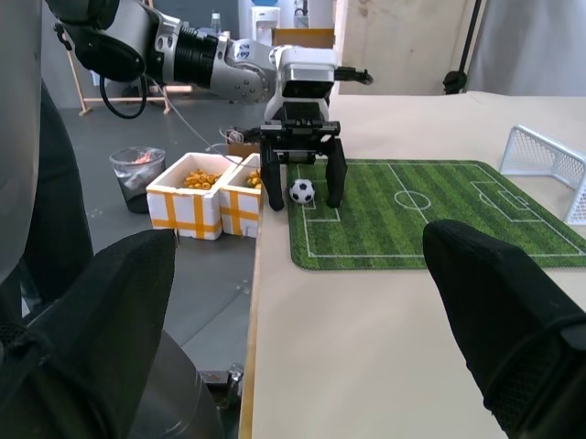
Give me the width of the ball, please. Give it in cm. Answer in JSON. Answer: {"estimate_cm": 2.3}
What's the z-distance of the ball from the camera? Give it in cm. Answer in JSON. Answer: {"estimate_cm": 32.7}
